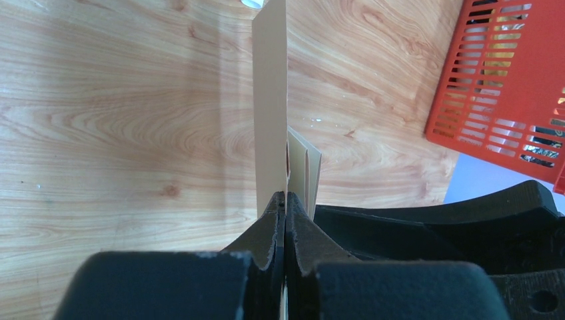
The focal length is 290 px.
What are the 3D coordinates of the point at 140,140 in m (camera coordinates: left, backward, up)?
(0.122, -0.238, 0.019)

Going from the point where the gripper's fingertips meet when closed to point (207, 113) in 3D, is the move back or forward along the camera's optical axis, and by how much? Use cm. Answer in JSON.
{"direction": "forward", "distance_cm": 12.0}

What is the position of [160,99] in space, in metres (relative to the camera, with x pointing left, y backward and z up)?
(0.106, -0.239, 0.053)

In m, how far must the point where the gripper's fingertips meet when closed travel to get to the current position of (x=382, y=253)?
0.070

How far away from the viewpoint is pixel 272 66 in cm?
14.6

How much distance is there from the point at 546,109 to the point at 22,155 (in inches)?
24.38

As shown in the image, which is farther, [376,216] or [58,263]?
[58,263]

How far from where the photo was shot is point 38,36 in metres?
0.181

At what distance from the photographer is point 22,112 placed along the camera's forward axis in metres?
0.186

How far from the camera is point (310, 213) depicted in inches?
5.90

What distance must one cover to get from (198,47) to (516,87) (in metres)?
0.494

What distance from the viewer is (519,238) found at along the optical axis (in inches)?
5.11

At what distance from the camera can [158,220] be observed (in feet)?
0.880

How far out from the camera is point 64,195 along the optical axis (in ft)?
0.701

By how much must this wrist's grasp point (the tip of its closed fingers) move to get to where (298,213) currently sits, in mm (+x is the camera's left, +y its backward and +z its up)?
(-5, 38, -2)

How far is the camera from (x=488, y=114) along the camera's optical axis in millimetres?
490

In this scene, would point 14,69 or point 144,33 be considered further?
point 144,33

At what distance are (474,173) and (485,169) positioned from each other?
3.0 centimetres

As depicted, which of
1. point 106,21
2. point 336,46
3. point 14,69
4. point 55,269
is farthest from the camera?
point 336,46

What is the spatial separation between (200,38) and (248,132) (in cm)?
10.1

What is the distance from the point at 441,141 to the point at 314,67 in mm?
350

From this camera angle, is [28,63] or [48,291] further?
[48,291]

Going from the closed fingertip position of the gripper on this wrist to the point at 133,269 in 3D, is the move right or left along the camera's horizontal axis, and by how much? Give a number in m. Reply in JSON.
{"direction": "left", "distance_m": 0.016}

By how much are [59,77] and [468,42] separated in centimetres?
60.9

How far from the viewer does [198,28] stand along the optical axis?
243mm

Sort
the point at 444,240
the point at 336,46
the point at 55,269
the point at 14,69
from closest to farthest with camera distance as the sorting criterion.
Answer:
the point at 444,240 → the point at 14,69 → the point at 55,269 → the point at 336,46

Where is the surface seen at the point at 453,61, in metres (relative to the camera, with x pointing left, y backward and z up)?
(-0.315, -0.544, 0.193)
